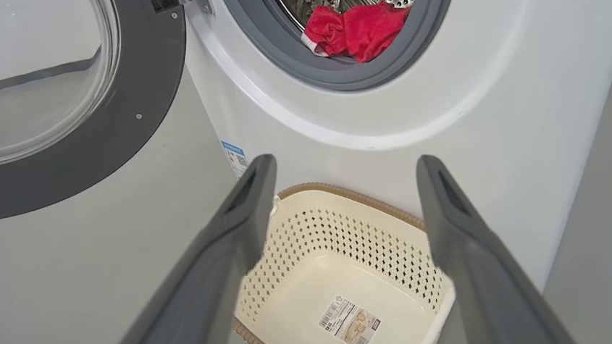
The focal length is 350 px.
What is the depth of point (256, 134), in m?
0.62
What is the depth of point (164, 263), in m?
0.68
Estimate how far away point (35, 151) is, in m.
0.43
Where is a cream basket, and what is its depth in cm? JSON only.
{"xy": [346, 246], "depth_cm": 60.1}
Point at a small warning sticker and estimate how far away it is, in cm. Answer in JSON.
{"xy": [350, 322], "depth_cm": 52.5}
